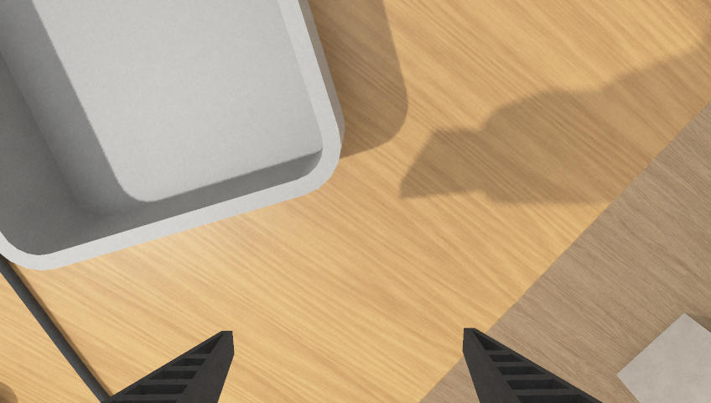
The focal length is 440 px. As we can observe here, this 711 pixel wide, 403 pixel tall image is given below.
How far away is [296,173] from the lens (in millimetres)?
194

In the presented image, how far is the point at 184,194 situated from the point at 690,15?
0.27 meters

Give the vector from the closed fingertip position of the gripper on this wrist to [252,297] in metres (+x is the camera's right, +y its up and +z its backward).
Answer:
(-0.058, -0.012, -0.118)

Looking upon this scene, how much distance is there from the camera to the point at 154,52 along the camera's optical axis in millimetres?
215

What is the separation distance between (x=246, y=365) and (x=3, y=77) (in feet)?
0.65

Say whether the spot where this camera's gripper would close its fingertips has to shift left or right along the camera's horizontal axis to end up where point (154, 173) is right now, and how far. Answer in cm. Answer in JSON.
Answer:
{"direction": "left", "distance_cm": 10.3}

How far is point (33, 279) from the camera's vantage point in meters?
0.26

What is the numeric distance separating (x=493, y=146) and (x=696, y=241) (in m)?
1.32

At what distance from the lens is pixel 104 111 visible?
224 mm

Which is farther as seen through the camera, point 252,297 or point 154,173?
point 252,297

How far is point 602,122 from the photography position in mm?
227

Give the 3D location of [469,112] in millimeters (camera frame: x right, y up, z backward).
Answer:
(58, 45, -225)

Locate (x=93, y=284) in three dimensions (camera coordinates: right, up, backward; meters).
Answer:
(-0.151, -0.048, -0.255)

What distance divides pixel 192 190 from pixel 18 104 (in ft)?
0.30

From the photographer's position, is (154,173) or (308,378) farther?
(308,378)

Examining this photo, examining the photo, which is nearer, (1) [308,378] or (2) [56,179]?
(2) [56,179]

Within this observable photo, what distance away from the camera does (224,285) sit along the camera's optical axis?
25.5cm

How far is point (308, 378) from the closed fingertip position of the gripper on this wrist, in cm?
15.1

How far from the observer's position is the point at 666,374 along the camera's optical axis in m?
1.21

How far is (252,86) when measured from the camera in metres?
0.22

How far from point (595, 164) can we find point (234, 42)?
0.638 feet

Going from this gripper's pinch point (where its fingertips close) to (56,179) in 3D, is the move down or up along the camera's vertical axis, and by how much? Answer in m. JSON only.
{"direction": "up", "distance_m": 0.055}

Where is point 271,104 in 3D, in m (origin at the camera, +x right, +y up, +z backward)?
(-0.042, 0.049, -0.222)

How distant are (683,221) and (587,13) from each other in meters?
1.27

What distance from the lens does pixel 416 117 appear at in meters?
0.23
